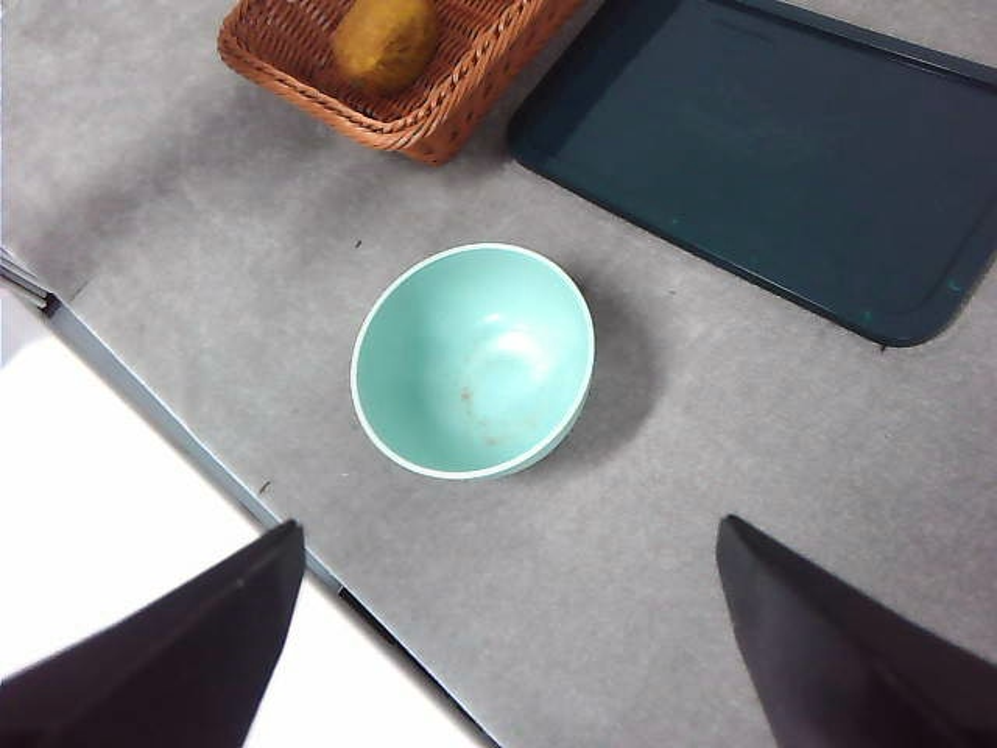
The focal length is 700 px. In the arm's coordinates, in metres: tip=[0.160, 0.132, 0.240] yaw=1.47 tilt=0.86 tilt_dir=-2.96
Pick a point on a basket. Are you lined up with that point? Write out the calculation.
Basket: at (452, 92)
Going straight down, the gripper lands at: (654, 644)
Error right in the image ~ -0.080 m
Error up in the image ~ 0.277 m
Image right, in the arm's axes = (cos(yaw), sin(yaw)) = (cos(1.47), sin(1.47)) = (0.101, 0.995)
Image up, in the arm's axes = (-sin(yaw), cos(yaw)) = (-0.995, 0.101)
Move = error right * image right + error up * image up = -0.080 * (0.101, 0.995) + 0.277 * (-0.995, 0.101) = (-0.284, -0.052) m
New position = tip + move = (0.160, 0.132) + (-0.284, -0.052) = (-0.124, 0.080) m
Distance to move = sqrt((-0.284)**2 + (-0.052)**2) = 0.289 m
Lined up (within 0.02 m)? 0.289 >= 0.02, so no
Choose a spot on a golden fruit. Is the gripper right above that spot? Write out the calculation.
Golden fruit: at (385, 42)
Going straight down, the gripper lands at: (654, 644)
Error right in the image ~ -0.127 m
Error up in the image ~ 0.336 m
Image right, in the arm's axes = (cos(yaw), sin(yaw)) = (cos(1.47), sin(1.47)) = (0.101, 0.995)
Image up, in the arm's axes = (-sin(yaw), cos(yaw)) = (-0.995, 0.101)
Move = error right * image right + error up * image up = -0.127 * (0.101, 0.995) + 0.336 * (-0.995, 0.101) = (-0.347, -0.092) m
New position = tip + move = (0.160, 0.132) + (-0.347, -0.092) = (-0.187, 0.040) m
Distance to move = sqrt((-0.347)**2 + (-0.092)**2) = 0.359 m
Lined up (within 0.02 m)? 0.359 >= 0.02, so no
